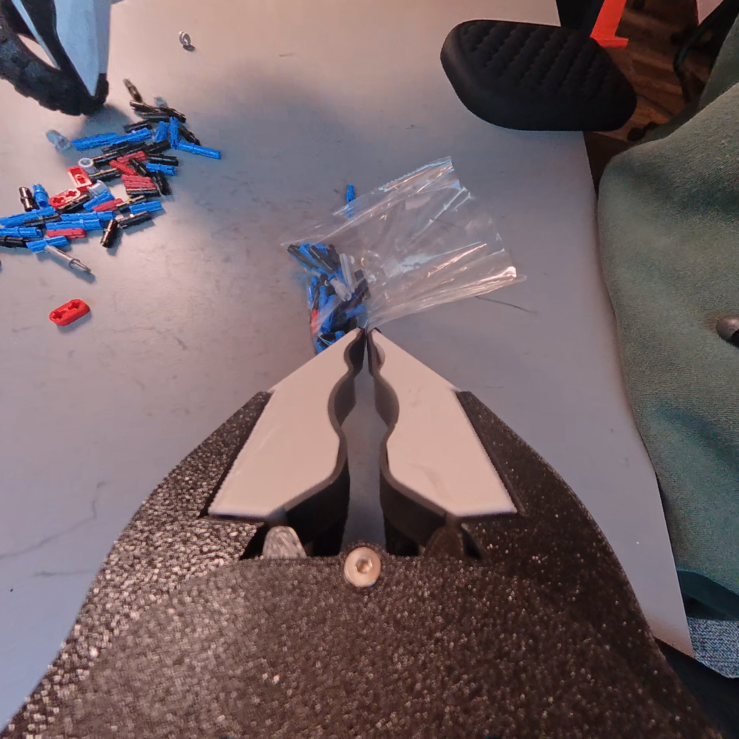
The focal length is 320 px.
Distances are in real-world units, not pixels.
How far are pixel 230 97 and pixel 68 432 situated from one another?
243 millimetres

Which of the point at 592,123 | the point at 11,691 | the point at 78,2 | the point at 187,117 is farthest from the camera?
the point at 592,123

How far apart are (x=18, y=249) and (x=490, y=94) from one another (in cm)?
33.7

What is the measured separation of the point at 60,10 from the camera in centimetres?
15.0

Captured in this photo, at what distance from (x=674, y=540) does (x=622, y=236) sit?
0.20 m

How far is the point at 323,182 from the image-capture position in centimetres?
21.4

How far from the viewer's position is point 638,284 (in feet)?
0.68

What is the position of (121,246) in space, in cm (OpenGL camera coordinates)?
(-13.6, 6.8, -17.4)

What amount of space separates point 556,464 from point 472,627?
5.98 inches

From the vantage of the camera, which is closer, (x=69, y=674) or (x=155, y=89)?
(x=69, y=674)

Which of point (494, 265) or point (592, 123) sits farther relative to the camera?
point (592, 123)

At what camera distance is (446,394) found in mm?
95

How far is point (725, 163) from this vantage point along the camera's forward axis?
17.5 cm

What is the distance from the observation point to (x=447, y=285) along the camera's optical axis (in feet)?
0.42

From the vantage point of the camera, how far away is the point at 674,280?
191 millimetres

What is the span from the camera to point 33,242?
16.1 cm

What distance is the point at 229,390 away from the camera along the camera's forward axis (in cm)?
15.7

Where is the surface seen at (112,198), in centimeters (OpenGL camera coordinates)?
(-14.7, 9.8, -18.2)

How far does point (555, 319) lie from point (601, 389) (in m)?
0.05

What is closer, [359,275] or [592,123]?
[359,275]

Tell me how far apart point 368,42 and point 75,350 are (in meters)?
0.34

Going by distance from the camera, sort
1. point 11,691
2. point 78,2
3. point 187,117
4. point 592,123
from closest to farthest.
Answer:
1. point 11,691
2. point 78,2
3. point 187,117
4. point 592,123

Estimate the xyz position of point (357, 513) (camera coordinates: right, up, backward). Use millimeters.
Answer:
(-5, -66, -147)
